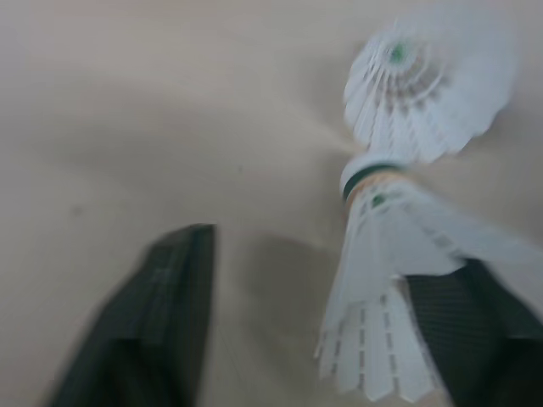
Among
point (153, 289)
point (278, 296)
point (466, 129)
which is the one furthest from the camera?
point (466, 129)

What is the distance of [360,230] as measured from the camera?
11.2 cm

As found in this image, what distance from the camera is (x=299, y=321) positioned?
103 millimetres

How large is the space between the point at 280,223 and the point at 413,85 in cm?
10.2

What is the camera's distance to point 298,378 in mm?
95

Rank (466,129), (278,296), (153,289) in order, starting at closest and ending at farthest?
(153,289) → (278,296) → (466,129)

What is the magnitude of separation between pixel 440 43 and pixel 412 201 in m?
0.102

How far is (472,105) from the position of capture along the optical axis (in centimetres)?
15.4

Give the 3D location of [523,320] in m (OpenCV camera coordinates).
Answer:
(0.048, 0.022, 0.062)

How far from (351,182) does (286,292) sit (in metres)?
0.051

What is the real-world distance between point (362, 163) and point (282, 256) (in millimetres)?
54

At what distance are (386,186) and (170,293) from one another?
8.4 cm

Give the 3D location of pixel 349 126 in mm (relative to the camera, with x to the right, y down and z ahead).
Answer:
(37, -37, 157)

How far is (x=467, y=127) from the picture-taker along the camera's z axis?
152 millimetres

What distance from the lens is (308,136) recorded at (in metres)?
0.149

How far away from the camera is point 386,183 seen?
0.389ft

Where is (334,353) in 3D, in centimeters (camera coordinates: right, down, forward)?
(1.9, 4.5, 9.9)

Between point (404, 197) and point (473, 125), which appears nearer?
point (404, 197)

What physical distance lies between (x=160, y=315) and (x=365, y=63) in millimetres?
156

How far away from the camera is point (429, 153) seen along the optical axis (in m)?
0.148

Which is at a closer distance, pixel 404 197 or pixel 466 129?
pixel 404 197

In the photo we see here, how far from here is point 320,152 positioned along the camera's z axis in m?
0.144
